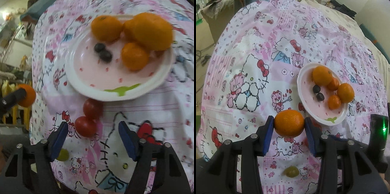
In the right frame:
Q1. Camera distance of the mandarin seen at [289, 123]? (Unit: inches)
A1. Roughly 4.2 inches.

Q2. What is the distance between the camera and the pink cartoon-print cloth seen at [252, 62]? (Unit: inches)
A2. Approximately 7.6 inches.

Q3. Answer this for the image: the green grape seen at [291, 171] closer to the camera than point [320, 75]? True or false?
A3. true

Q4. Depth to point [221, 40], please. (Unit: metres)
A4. It's about 0.178 metres away.

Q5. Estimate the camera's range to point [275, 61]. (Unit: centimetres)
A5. Around 23.5 centimetres.

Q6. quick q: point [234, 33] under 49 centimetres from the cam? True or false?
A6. true

